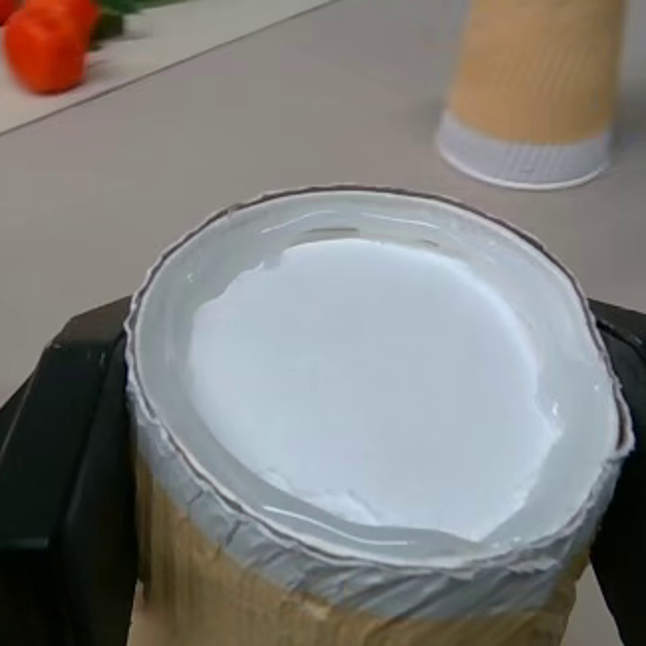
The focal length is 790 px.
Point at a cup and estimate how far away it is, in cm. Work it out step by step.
Pixel: (529, 118)
Endpoints: (461, 48), (619, 68)
Size in the image = √((619 - 461)² + (68 - 48)²) = 159 px
Physical size ≈ 5.8 cm
Distance = focal length × physical size / size in the image = 790 × 5.8 / 159 = 28.8 cm
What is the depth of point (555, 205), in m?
0.298
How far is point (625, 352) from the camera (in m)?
0.079
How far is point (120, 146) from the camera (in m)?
0.341
